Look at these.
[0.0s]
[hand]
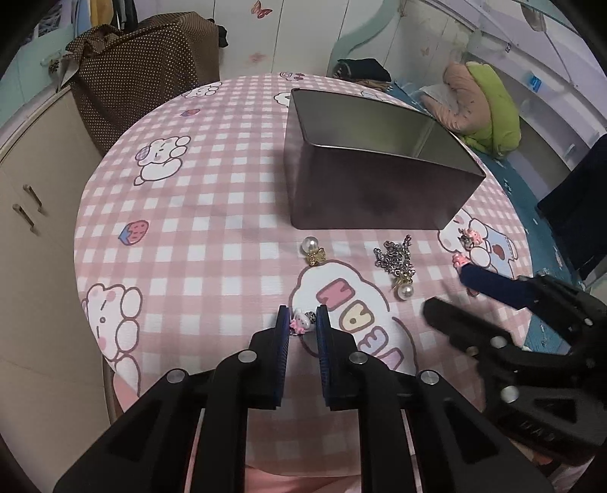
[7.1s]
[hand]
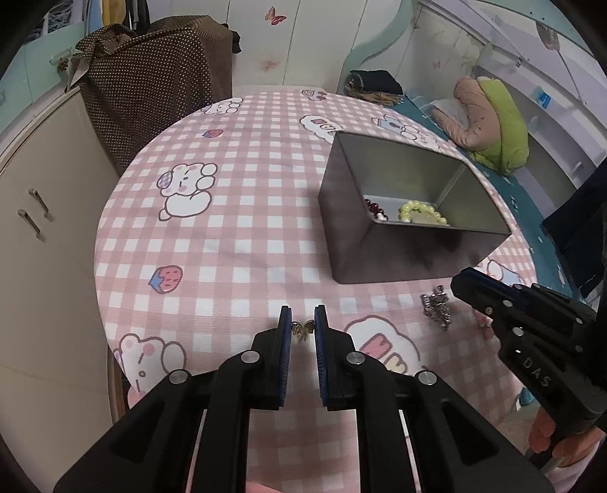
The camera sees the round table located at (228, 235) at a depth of 0.176 m.
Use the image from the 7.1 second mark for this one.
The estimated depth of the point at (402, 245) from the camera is 0.132 m.
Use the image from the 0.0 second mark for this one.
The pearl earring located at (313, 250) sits 0.152 m from the camera.
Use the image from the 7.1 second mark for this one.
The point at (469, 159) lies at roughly 1.065 m from the camera.
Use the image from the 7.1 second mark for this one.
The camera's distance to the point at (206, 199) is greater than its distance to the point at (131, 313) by 0.065 m.
